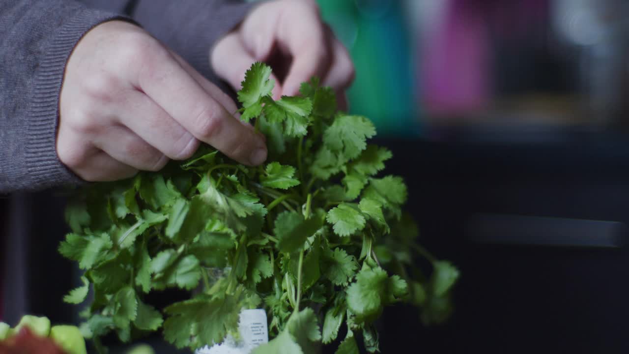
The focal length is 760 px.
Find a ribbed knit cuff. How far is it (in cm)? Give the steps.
Location: (49, 102)
Endpoints: (35, 188), (79, 10)
Apparent size = √((79 - 35)² + (188 - 10)²) = 183 px
Actual size ≈ 10.5 cm
Depth = focal length × actual size / apparent size = 760 × 10.5 / 183 = 43.6 cm
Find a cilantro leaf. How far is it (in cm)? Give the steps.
Location: (205, 318)
Endpoints: (165, 334), (258, 299)
Apparent size = √((258 - 165)² + (334 - 299)²) = 99 px
Actual size ≈ 5.4 cm
Depth = focal length × actual size / apparent size = 760 × 5.4 / 99 = 41.5 cm
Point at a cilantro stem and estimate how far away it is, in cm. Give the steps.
Location: (299, 281)
Endpoints: (297, 311), (302, 249)
Apparent size = √((302 - 297)² + (311 - 249)²) = 62 px
Actual size ≈ 3.4 cm
Depth = focal length × actual size / apparent size = 760 × 3.4 / 62 = 41.7 cm
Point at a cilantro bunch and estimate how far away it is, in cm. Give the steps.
Location: (257, 236)
Endpoints: (65, 255), (411, 221)
Apparent size = √((411 - 65)² + (255 - 221)²) = 348 px
Actual size ≈ 20.3 cm
Depth = focal length × actual size / apparent size = 760 × 20.3 / 348 = 44.3 cm
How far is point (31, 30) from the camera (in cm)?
44.9
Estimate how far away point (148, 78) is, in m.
0.416
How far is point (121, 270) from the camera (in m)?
0.449
